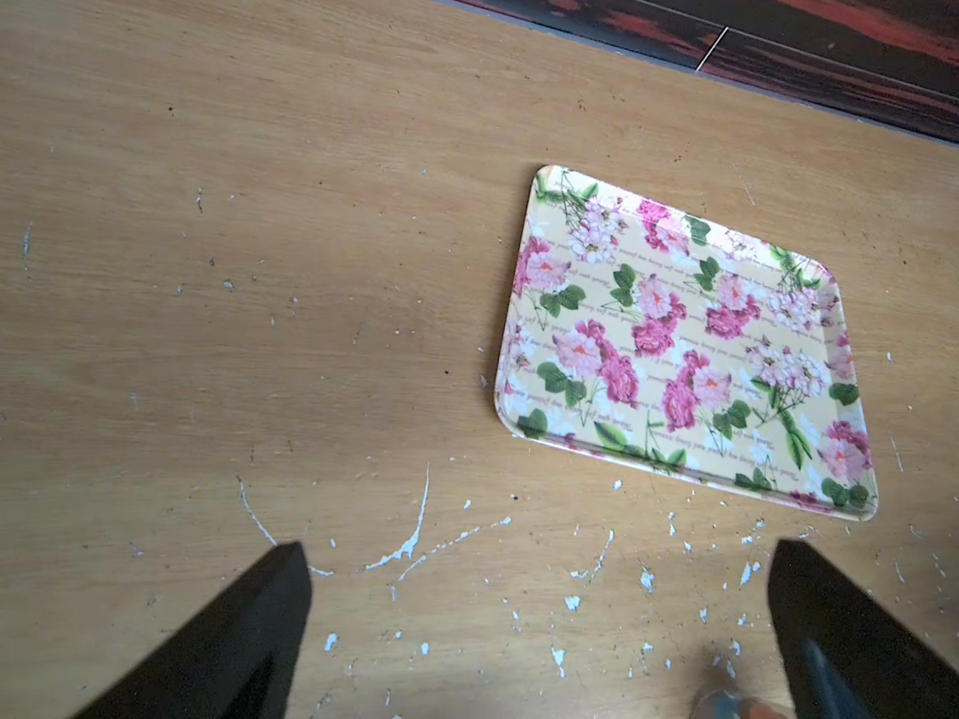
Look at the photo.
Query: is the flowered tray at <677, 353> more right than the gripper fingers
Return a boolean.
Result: True
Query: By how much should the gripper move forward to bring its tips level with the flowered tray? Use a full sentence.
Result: Only counting the approach direction, the flowered tray is forward of the fingertip plane by 243 mm.
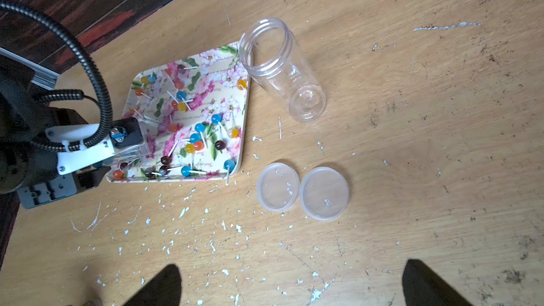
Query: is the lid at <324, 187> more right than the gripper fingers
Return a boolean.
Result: True
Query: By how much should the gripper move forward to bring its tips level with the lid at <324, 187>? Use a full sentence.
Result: Only counting the approach direction, the lid at <324, 187> is forward of the fingertip plane by 154 mm.
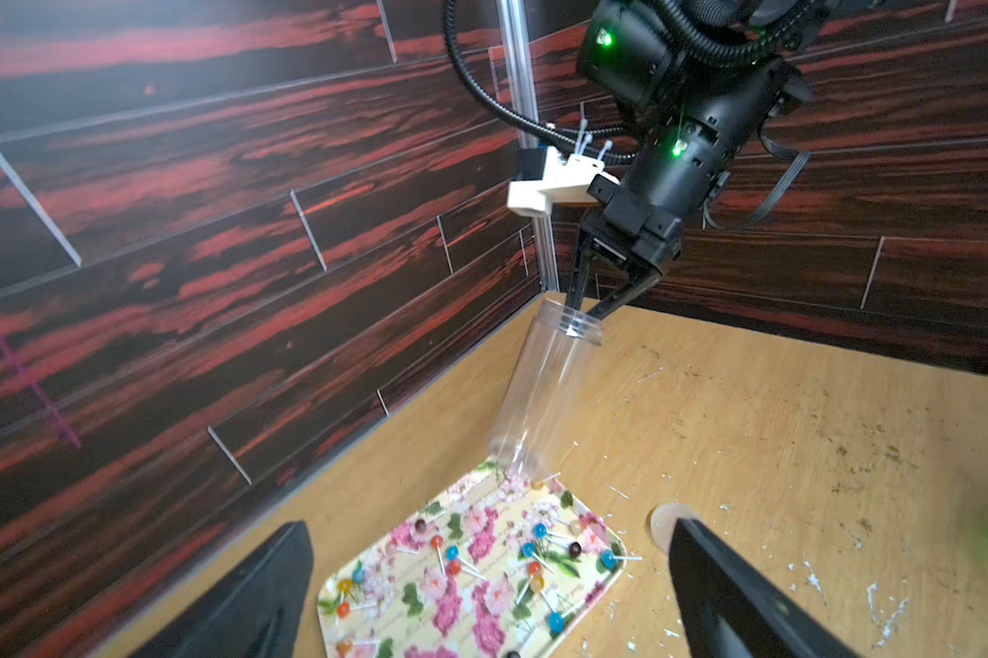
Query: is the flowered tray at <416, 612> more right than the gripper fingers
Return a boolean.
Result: False
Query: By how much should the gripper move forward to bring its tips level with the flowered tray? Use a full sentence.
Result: Only counting the approach direction, the flowered tray is forward of the fingertip plane by 162 mm.
